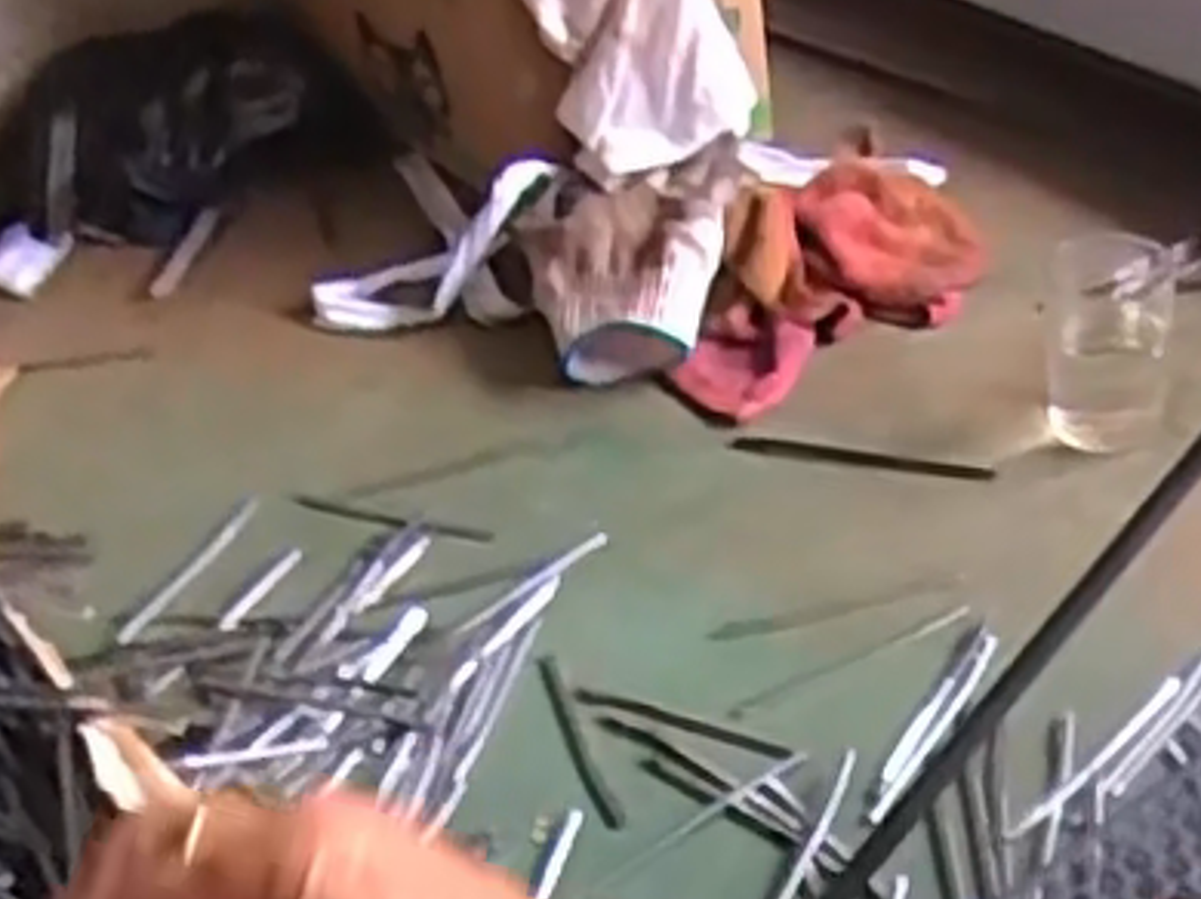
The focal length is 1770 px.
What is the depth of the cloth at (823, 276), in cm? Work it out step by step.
Edges: (667, 380), (968, 220)
True size: about 17.1 cm
Size in the image = sqrt((968 - 667)^2 + (380 - 220)^2) = 341 px
Distance = focal length * true size / size in the image = 1770 * 17.1 / 341 = 88.8 cm
